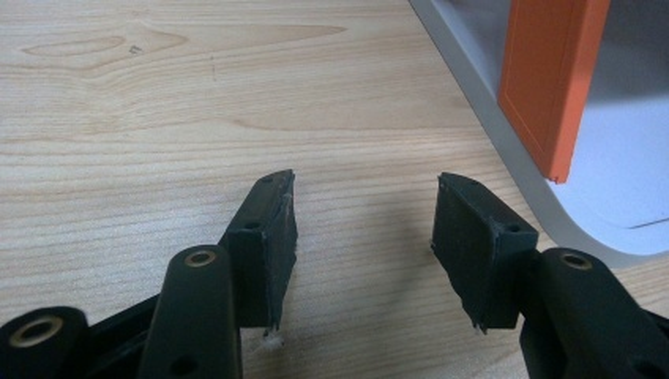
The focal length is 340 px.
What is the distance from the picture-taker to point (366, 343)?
96 mm

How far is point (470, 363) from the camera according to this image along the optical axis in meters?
0.096

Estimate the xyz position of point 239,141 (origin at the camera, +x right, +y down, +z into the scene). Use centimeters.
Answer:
(-3.5, -1.8, 12.6)

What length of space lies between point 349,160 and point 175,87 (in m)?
0.075

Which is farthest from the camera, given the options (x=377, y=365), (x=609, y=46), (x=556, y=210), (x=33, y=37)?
(x=609, y=46)

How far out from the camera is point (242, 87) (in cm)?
14.0

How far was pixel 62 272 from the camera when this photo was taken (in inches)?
3.83

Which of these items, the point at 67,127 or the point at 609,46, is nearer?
the point at 67,127

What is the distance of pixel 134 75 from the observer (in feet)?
0.449

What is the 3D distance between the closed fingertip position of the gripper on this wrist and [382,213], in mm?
8

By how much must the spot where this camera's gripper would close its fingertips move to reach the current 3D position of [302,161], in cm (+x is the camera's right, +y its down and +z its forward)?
(-2.1, -1.8, 1.1)

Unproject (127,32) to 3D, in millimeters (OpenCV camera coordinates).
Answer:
(-91, -69, 149)

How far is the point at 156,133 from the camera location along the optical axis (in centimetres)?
12.4

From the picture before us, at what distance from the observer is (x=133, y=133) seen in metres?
0.123

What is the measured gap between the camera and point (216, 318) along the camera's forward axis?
54 mm

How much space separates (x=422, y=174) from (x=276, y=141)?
0.182 ft

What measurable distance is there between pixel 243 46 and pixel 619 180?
16.2 centimetres

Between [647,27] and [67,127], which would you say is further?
[647,27]

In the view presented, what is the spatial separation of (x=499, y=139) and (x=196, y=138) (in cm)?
11.6

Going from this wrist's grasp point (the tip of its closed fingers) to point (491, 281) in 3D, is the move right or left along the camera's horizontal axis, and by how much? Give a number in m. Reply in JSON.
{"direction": "right", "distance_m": 0.023}

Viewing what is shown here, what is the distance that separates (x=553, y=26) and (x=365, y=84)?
0.227 ft

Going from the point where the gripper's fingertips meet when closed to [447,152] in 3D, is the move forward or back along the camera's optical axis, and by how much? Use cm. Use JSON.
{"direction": "forward", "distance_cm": 2.1}

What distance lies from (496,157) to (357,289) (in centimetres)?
7.9

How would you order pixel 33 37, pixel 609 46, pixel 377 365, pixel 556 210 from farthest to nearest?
pixel 609 46, pixel 33 37, pixel 556 210, pixel 377 365

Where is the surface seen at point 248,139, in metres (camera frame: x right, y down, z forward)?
(-0.032, -0.019, 0.127)

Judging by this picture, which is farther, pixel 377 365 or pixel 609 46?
pixel 609 46

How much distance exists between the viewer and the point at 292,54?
152 millimetres
